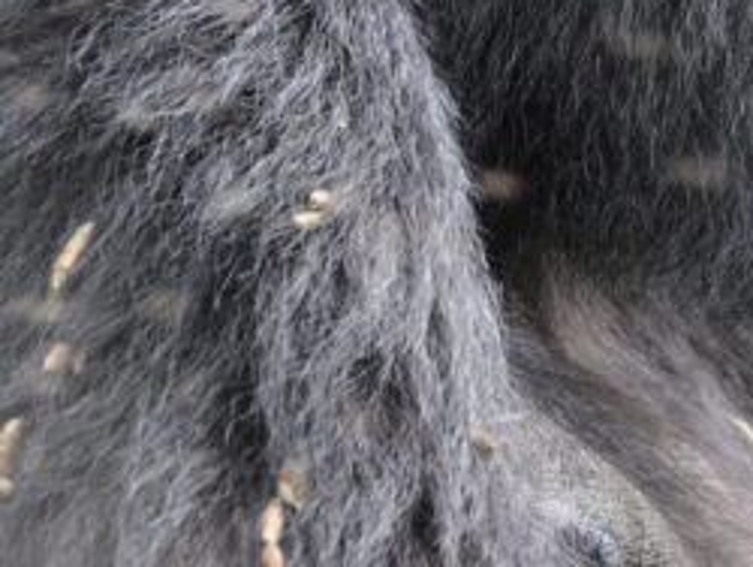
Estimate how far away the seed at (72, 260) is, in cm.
320.0
